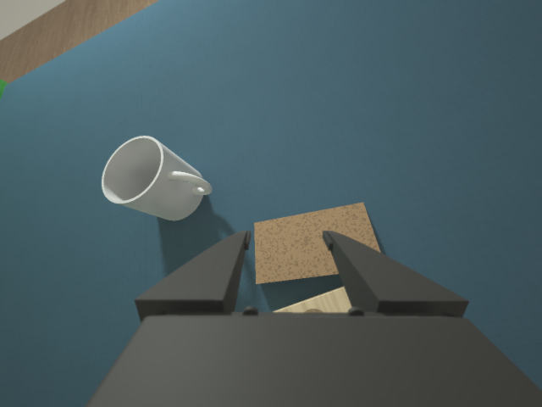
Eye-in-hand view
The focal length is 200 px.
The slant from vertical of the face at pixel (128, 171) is 0 deg.
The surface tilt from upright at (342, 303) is 90 deg.
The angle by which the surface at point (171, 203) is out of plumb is 0 deg.
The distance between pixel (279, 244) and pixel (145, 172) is 21.8cm.
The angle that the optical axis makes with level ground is 66 deg.
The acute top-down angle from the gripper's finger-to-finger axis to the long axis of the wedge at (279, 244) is 7 deg.
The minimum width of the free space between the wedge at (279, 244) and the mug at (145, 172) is 6.7cm.
